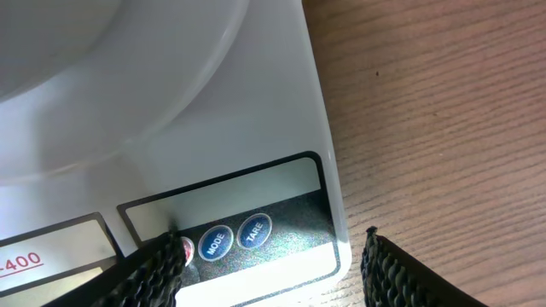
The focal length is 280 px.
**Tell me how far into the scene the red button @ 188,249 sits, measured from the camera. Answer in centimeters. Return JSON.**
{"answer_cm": 9.7}

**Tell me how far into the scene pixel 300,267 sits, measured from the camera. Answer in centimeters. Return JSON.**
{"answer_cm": 10.7}

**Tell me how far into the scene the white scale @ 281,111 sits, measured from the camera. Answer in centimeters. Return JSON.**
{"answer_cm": 8.9}

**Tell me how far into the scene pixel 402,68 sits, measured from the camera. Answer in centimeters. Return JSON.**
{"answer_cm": 11.5}

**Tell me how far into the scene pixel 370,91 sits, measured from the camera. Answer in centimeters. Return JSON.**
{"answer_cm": 11.5}

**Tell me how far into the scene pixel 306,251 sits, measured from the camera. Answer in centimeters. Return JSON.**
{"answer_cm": 10.6}

